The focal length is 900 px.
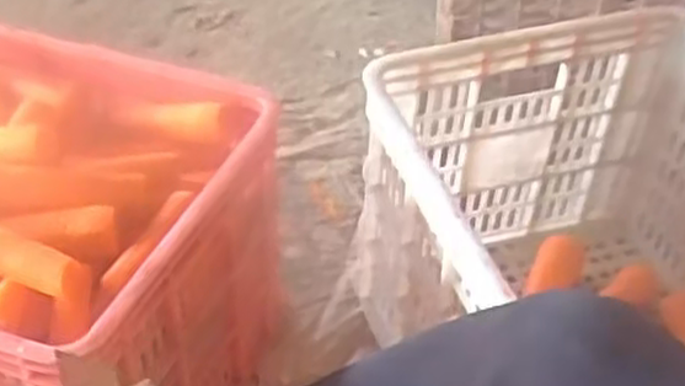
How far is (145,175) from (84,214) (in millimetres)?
92

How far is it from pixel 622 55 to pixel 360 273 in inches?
13.53

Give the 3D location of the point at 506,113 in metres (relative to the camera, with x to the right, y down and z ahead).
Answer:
(0.165, -0.081, 0.952)

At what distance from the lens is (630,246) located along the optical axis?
107.5 cm

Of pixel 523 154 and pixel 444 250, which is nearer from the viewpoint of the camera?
pixel 444 250

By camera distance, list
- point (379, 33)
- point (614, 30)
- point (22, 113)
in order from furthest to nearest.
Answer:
point (379, 33) → point (614, 30) → point (22, 113)

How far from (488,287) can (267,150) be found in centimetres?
23.6

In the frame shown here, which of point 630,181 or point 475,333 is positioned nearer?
point 475,333

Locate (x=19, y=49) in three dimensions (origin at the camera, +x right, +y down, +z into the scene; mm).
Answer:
(-330, -147, 885)

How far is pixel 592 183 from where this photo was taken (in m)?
1.06

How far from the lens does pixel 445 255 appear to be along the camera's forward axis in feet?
2.41

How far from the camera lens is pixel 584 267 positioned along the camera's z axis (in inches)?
41.49

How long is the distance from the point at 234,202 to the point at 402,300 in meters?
0.21

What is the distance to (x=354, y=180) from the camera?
1193 millimetres

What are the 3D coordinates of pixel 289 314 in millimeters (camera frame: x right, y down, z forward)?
(-61, 137, 1014)

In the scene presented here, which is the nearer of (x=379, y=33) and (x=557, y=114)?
(x=557, y=114)

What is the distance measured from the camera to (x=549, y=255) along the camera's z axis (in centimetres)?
104.1

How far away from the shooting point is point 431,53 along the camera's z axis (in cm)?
84.6

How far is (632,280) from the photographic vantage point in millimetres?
1024

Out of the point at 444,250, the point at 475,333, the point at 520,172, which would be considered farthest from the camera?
the point at 520,172

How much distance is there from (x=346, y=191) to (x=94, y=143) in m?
0.42

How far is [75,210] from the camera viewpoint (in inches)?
27.18

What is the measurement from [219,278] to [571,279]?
1.420 ft
